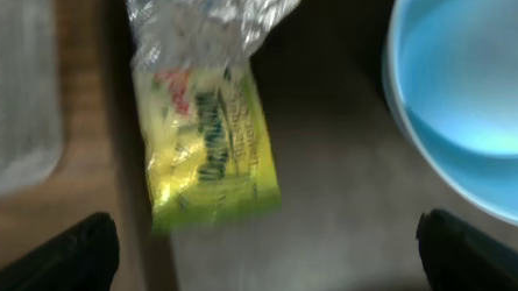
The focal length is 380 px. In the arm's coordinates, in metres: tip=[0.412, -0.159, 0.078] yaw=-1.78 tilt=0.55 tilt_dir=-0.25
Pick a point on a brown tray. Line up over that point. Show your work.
Brown tray: at (326, 253)
Spot straight below the gripper: (258, 191)
Gap right in the image ~ 0.032 m
Gap up in the image ~ -0.031 m
Image right, in the arm's axes = (cos(yaw), sin(yaw)) = (cos(-1.78), sin(-1.78)) = (-0.208, -0.978)
Image up, in the arm's axes = (-sin(yaw), cos(yaw)) = (0.978, -0.208)
Move = gap right * image right + gap up * image up = 0.032 * (-0.208, -0.978) + (-0.031) * (0.978, -0.208) = (-0.037, -0.025) m
Goal = tip + move = (0.412, -0.159) + (-0.037, -0.025) = (0.375, -0.184) m
Distance to move = sqrt((-0.037)**2 + (-0.025)**2) = 0.045 m
Lined up already (within 0.02 m)? 0.045 >= 0.02, so no
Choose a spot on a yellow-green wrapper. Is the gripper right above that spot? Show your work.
Yellow-green wrapper: at (210, 158)
Spot straight below the gripper: (258, 191)
Gap right in the image ~ -0.022 m
Gap up in the image ~ 0.013 m
Image right, in the arm's axes = (cos(yaw), sin(yaw)) = (cos(-1.78), sin(-1.78)) = (-0.208, -0.978)
Image up, in the arm's axes = (-sin(yaw), cos(yaw)) = (0.978, -0.208)
Move = gap right * image right + gap up * image up = -0.022 * (-0.208, -0.978) + 0.013 * (0.978, -0.208) = (0.017, 0.019) m
Goal = tip + move = (0.412, -0.159) + (0.017, 0.019) = (0.429, -0.140) m
Distance to move = sqrt(0.017**2 + 0.019**2) = 0.025 m
Lined up (within 0.02 m)? 0.025 >= 0.02, so no
